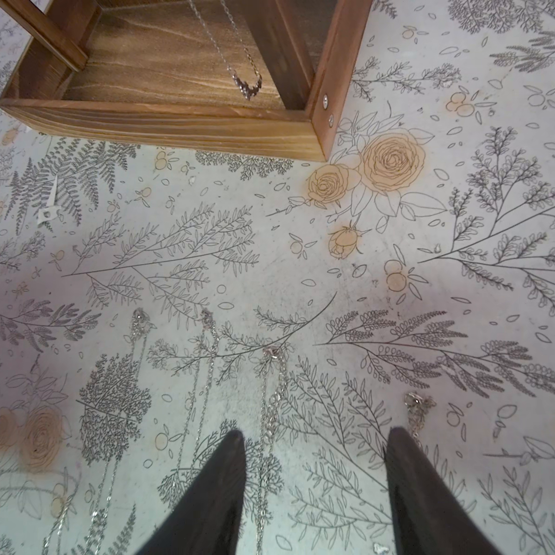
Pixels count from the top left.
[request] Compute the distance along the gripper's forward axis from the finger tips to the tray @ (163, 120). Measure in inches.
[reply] 6.3 in.
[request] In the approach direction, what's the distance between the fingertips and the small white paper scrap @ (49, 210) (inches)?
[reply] 7.2 in.
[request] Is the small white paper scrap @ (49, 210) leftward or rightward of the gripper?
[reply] Left.
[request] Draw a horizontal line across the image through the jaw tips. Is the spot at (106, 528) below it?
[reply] Yes.
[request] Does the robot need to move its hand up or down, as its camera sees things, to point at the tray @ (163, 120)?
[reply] Up.
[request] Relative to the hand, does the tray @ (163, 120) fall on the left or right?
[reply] Left.
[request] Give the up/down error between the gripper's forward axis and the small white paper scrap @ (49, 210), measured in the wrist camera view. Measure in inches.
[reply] 0.7 in up.
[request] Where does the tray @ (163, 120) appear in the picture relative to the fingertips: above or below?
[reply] Above.
